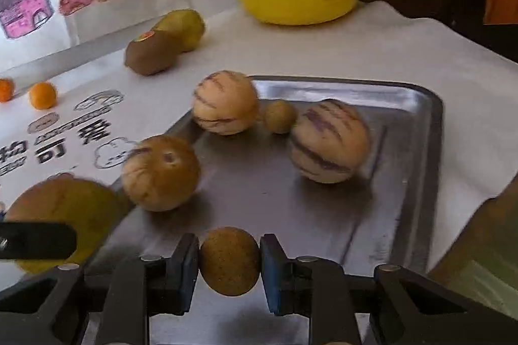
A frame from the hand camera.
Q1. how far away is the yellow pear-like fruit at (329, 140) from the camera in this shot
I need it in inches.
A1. ~8.1 in.

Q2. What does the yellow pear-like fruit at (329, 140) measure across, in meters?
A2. ~0.048 m.

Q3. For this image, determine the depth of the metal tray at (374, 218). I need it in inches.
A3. ~8.0 in.

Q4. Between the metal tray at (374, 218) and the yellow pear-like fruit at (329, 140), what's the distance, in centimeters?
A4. ~5.2 cm.

